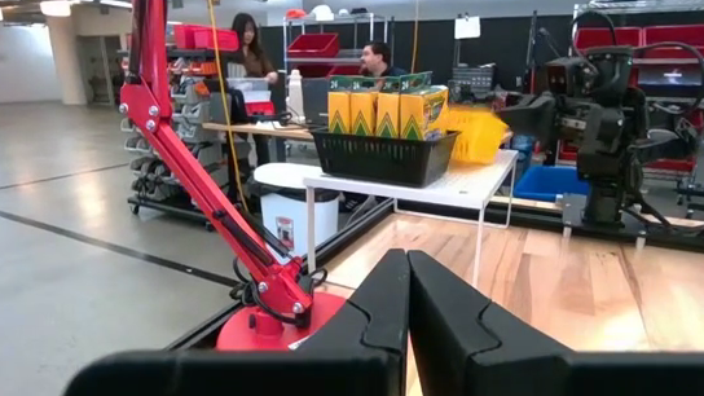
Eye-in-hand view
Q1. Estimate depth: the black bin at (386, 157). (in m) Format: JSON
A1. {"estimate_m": 0.455}

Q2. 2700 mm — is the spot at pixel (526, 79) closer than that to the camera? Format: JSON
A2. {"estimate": false}

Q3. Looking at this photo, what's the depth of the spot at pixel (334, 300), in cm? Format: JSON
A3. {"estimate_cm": 44.2}

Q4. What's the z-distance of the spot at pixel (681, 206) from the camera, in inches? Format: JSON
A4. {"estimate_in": 118.2}

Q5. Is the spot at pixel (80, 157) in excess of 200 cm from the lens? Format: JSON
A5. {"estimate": true}

